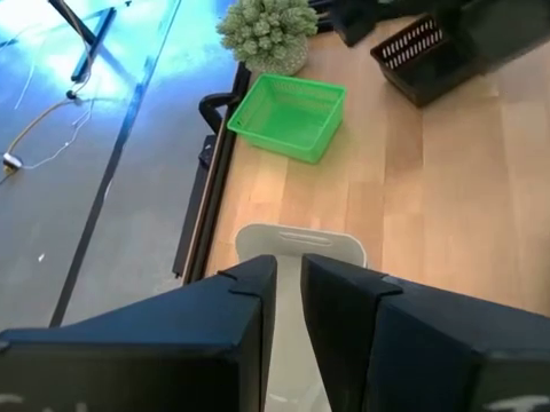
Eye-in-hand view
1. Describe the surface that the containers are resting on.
They are on a light brown wooden tabletop.
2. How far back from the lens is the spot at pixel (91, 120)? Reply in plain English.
Maybe 2.10 m.
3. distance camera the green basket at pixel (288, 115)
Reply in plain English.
It's 0.63 m away.
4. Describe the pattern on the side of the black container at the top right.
Rows of narrow slots
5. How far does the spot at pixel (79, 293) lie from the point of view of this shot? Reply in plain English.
The spot at pixel (79, 293) sits about 1.54 m away.
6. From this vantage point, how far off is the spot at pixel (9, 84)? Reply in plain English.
Roughly 2.65 m from the viewpoint.
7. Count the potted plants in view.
One
